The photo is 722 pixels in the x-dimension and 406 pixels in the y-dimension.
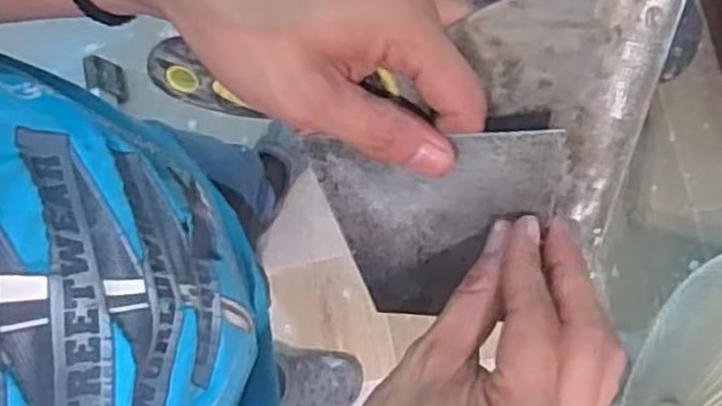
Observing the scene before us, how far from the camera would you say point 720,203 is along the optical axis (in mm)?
1408

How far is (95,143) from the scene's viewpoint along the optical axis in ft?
1.111

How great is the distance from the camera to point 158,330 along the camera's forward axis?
0.327 meters

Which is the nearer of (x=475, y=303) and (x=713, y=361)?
(x=475, y=303)

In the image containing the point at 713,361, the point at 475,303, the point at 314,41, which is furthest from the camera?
the point at 713,361

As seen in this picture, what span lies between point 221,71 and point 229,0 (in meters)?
0.029

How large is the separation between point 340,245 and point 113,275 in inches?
45.16

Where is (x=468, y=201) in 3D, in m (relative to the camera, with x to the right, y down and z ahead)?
(0.046, -0.001, 0.322)

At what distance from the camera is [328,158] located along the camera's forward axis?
335 mm

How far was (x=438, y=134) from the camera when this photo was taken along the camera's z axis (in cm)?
30.8

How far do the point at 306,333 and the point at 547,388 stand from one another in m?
1.198

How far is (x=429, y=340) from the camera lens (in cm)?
29.7

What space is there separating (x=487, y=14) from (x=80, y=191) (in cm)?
18.4

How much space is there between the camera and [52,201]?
30.9 centimetres

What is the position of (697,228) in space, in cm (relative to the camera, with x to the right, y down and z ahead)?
(62.2, 4.8, 141.0)

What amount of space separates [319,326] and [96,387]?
45.60 inches

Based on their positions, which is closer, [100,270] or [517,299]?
[517,299]

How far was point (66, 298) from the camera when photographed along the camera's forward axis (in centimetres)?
29.5

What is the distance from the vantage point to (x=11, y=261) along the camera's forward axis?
28.1 cm

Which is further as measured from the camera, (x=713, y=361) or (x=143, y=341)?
(x=713, y=361)

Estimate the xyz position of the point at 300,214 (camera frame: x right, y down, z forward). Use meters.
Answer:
(-0.119, 0.022, 1.478)

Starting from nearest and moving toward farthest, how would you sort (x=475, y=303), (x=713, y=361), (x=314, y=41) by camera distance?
(x=314, y=41) < (x=475, y=303) < (x=713, y=361)

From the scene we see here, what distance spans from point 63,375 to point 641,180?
1330mm
